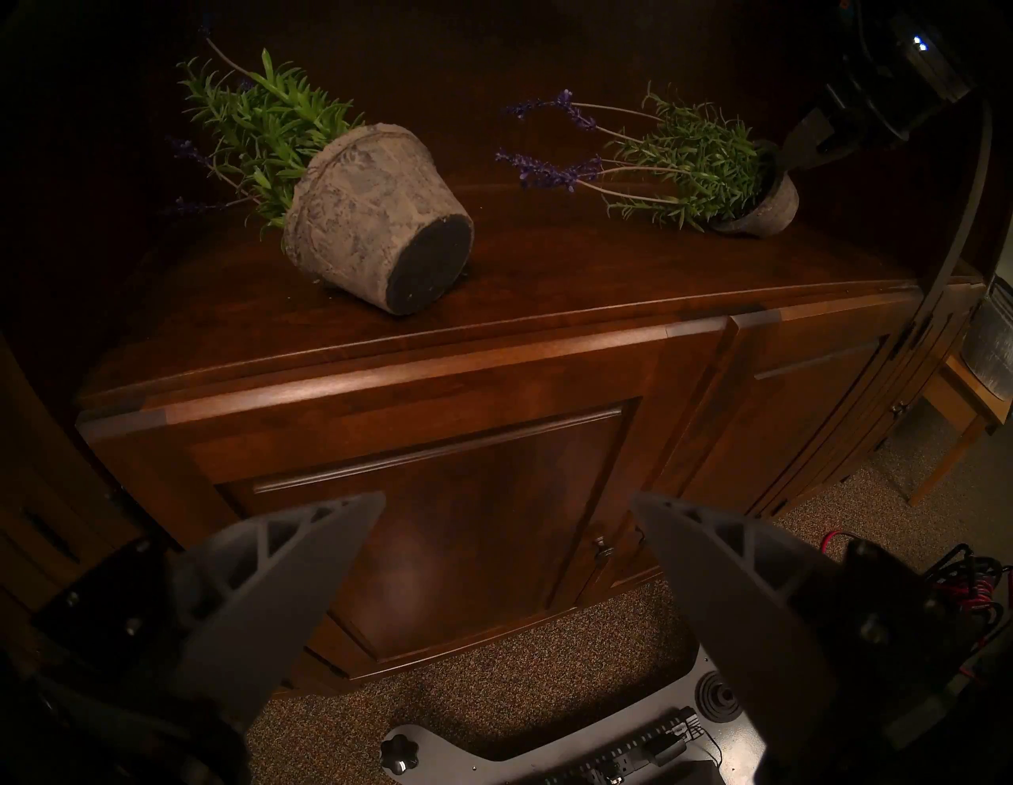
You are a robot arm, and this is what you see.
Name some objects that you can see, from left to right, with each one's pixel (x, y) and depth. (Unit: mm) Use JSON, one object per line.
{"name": "potted lavender plant", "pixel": [367, 211], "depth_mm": 167}
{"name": "brown wooden cabinet", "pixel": [509, 426], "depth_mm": 267}
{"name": "potted lavender plant", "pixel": [723, 181], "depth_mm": 308}

